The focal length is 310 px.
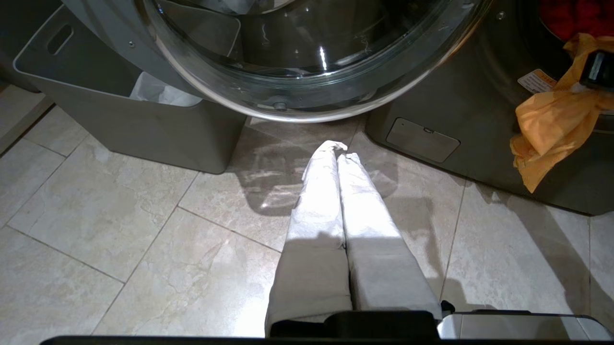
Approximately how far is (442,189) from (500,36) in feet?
1.379

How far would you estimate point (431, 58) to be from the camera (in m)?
0.341

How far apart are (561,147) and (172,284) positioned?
33.24 inches

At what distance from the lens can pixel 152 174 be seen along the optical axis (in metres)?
0.818

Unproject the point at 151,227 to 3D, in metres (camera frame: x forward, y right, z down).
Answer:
(0.758, -0.386, 0.124)

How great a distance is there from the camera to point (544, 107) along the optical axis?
0.562m

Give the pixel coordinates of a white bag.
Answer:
[158, 91]

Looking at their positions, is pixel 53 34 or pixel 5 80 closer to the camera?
pixel 53 34

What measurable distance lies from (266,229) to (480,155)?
0.554m

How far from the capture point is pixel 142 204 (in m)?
0.781

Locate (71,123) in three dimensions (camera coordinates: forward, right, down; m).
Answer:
(0.868, -0.669, -0.147)

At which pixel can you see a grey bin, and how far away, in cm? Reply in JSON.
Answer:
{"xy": [120, 110], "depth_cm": 61.5}

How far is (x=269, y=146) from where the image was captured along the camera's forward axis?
0.882 metres

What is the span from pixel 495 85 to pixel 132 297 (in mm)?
872

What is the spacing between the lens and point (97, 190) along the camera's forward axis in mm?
791

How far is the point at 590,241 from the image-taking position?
816 mm

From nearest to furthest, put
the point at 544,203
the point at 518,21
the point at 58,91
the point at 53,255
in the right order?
the point at 518,21 < the point at 58,91 < the point at 53,255 < the point at 544,203

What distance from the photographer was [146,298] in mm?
686

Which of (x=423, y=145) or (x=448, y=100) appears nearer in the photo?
(x=448, y=100)
